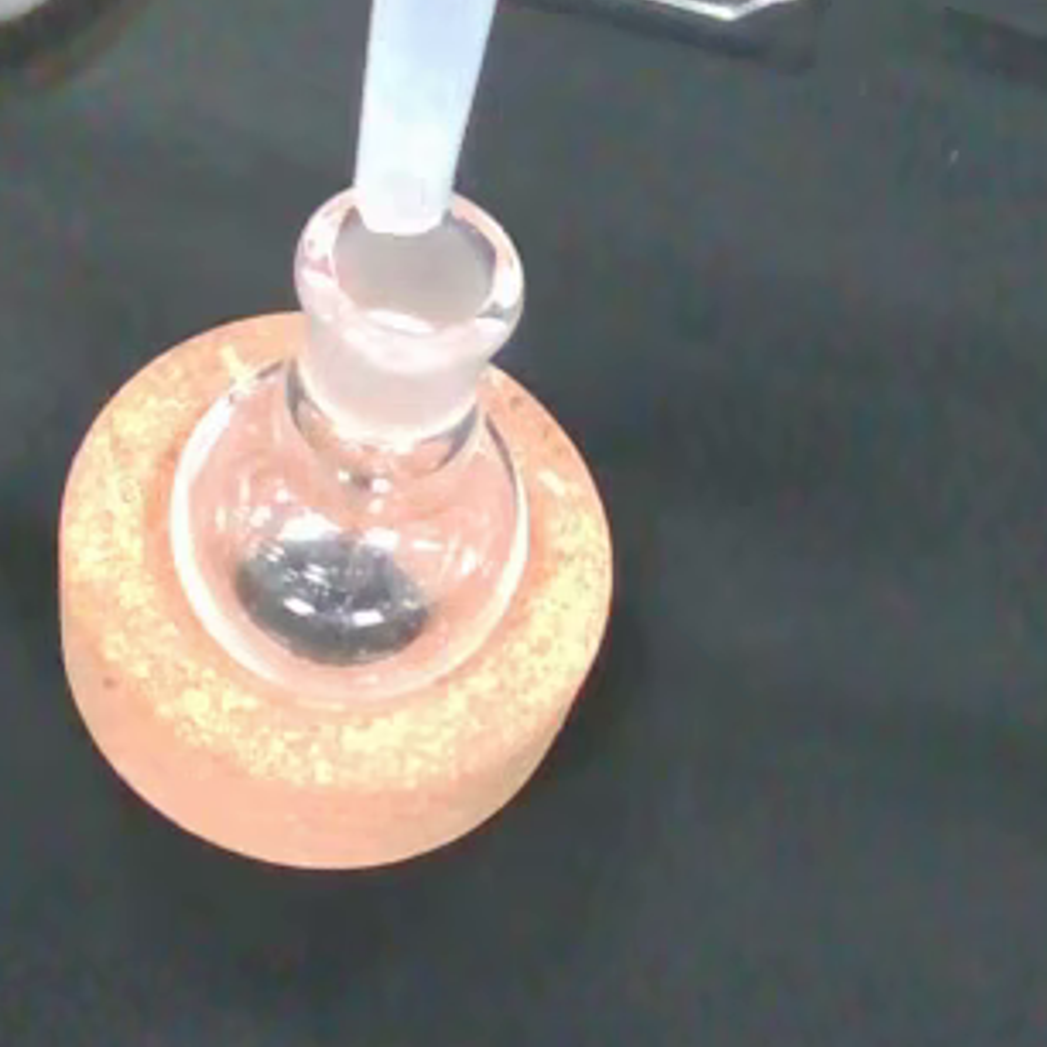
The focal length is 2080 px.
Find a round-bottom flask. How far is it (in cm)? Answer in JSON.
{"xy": [347, 508], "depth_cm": 27.6}
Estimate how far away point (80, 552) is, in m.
0.29
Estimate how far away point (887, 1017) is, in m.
0.32
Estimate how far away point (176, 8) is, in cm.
36.8
